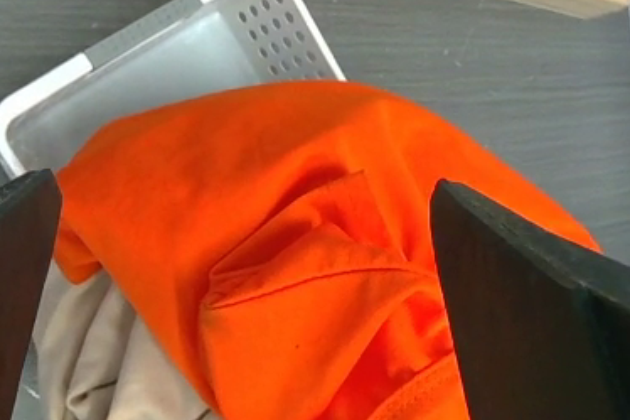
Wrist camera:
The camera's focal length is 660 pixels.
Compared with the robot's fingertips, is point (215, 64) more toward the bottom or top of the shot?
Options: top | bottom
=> top
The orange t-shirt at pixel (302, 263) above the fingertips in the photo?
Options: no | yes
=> no
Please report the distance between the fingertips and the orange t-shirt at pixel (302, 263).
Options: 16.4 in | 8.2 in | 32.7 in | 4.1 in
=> 4.1 in
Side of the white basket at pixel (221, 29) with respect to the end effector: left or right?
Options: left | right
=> left
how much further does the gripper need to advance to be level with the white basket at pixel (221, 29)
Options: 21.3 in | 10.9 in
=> 10.9 in
